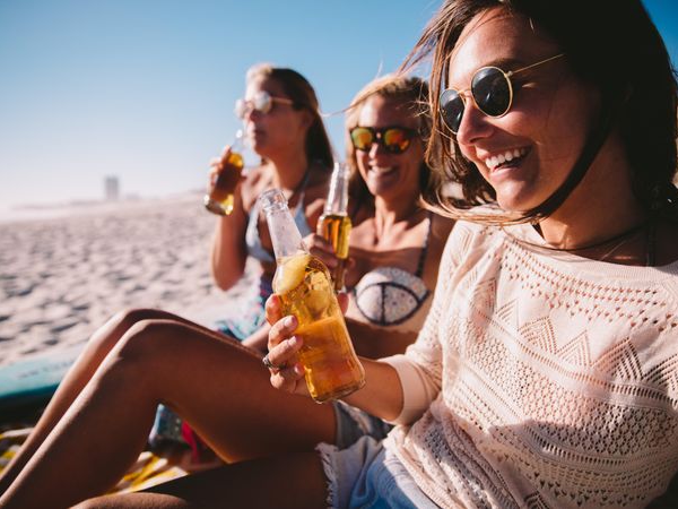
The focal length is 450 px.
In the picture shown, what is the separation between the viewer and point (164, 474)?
2.43m

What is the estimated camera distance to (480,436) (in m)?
1.53

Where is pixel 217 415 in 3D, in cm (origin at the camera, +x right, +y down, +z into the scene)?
(-49, 66, 185)

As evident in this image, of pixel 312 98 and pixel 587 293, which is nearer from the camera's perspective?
pixel 587 293

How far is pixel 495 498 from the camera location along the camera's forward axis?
4.63 feet

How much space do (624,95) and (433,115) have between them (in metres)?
0.65

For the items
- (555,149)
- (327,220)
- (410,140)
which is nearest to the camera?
(555,149)

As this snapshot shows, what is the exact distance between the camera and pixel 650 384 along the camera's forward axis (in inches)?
48.0

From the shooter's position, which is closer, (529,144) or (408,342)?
(529,144)

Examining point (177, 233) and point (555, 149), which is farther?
point (177, 233)

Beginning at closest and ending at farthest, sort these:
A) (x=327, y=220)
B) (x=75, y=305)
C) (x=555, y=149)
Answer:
1. (x=555, y=149)
2. (x=327, y=220)
3. (x=75, y=305)

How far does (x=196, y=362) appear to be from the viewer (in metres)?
1.85

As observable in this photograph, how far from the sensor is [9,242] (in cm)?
1454

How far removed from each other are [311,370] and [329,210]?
112 cm

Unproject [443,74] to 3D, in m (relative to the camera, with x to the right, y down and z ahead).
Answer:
(0.38, -0.66, 1.66)

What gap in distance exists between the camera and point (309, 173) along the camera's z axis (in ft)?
12.9

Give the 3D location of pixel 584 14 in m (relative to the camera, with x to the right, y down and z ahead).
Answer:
(0.71, -0.69, 1.31)

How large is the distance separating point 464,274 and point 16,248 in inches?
593

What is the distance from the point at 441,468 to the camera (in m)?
1.59

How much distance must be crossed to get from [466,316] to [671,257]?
2.08 ft

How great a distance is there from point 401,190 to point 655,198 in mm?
1702

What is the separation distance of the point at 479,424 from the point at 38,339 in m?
5.57

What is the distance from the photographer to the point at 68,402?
2.01 meters
